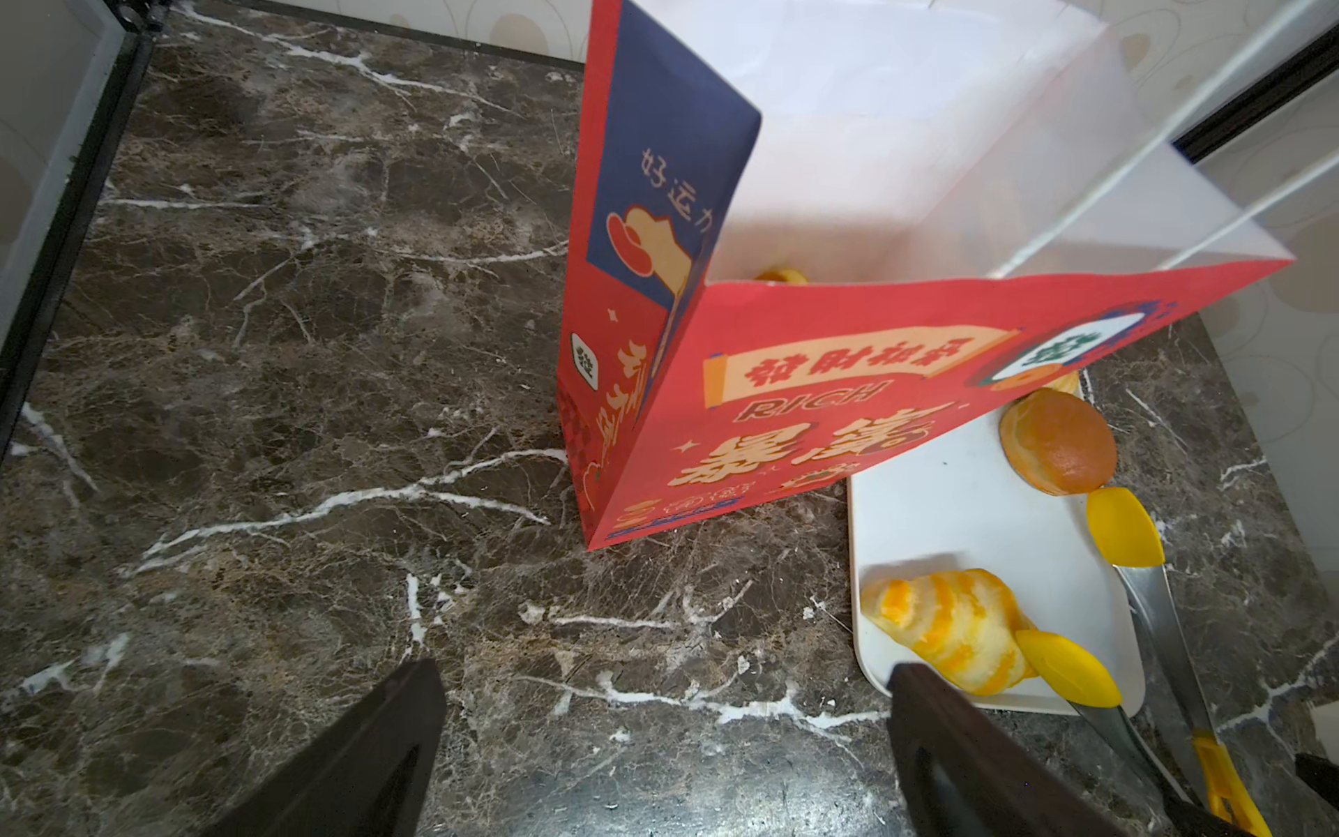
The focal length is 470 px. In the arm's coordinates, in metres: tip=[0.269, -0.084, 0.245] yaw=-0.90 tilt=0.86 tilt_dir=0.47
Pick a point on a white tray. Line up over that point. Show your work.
White tray: pixel (946, 510)
Going straight down, the gripper lands at: (584, 630)
Error right in the image ≈ 0.308 m
Error up in the image ≈ 0.087 m
Image right, in the arm's axes = (cos(yaw), sin(yaw)) = (cos(-0.90), sin(-0.90)) = (0.622, -0.783)
Image up, in the arm's axes = (-sin(yaw), cos(yaw)) = (0.783, 0.622)
Move = error right × image right + error up × image up = 0.308 × (0.622, -0.783) + 0.087 × (0.783, 0.622) = (0.260, -0.187) m
New position = tip + move = (0.269, -0.084) + (0.260, -0.187) = (0.529, -0.271) m
Distance to move = √(0.260² + (-0.187)²) = 0.320 m
Lined up before moving (within 0.02 m)? 0.320 ≥ 0.02, so no
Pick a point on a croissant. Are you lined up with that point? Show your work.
Croissant: pixel (955, 617)
Going straight down, the gripper lands at: (584, 630)
Error right in the image ≈ 0.260 m
Error up in the image ≈ 0.006 m
Image right, in the arm's axes = (cos(yaw), sin(yaw)) = (cos(-0.90), sin(-0.90)) = (0.622, -0.783)
Image up, in the arm's axes = (-sin(yaw), cos(yaw)) = (0.783, 0.622)
Move = error right × image right + error up × image up = 0.260 × (0.622, -0.783) + 0.006 × (0.783, 0.622) = (0.166, -0.200) m
New position = tip + move = (0.269, -0.084) + (0.166, -0.200) = (0.435, -0.284) m
Distance to move = √(0.166² + (-0.200)²) = 0.260 m
Lined up (within 0.02 m)? 0.260 ≥ 0.02, so no
